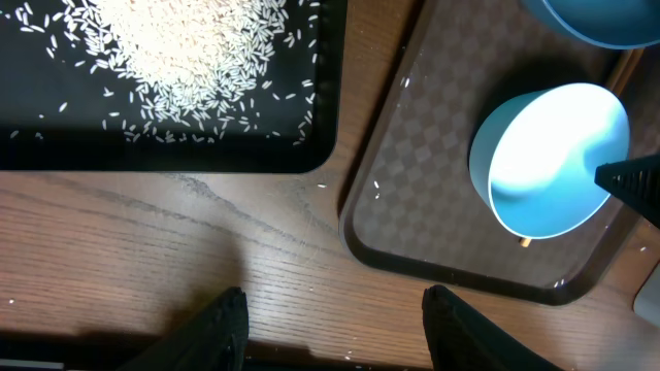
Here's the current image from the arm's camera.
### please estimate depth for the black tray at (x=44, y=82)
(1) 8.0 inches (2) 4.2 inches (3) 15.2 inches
1

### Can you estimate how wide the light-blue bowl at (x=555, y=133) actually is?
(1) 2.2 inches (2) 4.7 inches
2

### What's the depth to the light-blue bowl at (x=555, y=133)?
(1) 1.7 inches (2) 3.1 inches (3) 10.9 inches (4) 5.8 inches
3

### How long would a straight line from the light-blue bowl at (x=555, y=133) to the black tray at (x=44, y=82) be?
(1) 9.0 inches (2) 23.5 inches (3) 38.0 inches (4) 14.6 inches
4

